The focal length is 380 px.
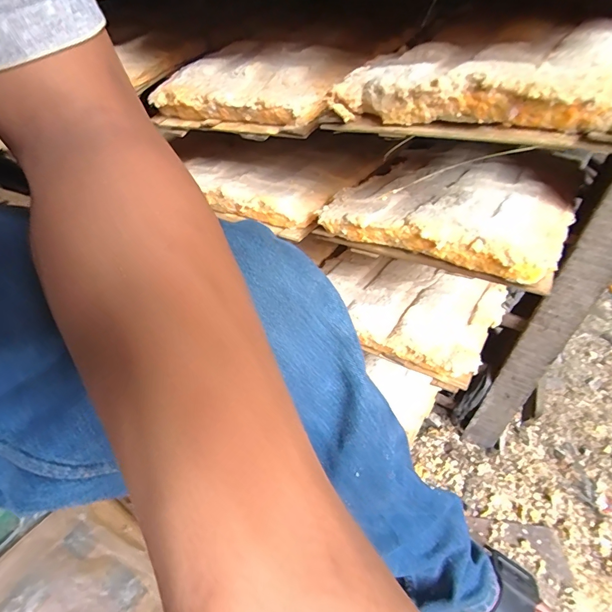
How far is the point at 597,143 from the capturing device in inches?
9.51

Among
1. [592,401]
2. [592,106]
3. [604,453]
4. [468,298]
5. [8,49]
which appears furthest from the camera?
[592,401]

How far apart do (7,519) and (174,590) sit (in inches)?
21.13

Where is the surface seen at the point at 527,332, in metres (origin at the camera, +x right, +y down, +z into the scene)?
(0.285, 0.035, 0.490)

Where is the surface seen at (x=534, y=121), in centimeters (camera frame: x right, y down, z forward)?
(15.6, -12.6, 26.0)

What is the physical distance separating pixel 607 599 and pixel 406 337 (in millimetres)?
434

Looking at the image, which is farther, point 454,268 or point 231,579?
point 454,268

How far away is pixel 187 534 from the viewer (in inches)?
3.02

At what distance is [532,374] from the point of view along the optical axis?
1.699ft

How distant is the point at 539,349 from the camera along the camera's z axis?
493 millimetres

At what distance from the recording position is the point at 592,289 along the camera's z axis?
1.389ft

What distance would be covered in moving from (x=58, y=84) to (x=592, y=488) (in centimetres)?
78.6

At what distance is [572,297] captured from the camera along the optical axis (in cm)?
43.8

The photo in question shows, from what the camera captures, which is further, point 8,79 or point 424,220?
point 424,220

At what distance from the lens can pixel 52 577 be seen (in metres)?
0.40

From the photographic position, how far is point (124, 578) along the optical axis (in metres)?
0.40

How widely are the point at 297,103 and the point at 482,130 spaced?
0.18 metres

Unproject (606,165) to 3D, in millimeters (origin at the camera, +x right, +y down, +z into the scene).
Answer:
(284, -133, 359)

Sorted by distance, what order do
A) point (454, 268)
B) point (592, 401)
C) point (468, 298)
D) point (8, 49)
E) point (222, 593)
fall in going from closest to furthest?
point (222, 593)
point (8, 49)
point (454, 268)
point (468, 298)
point (592, 401)

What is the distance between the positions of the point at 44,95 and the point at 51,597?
1.560 feet

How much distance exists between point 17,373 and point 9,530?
403 millimetres

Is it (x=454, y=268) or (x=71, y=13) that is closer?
(x=71, y=13)

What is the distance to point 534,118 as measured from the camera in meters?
0.26
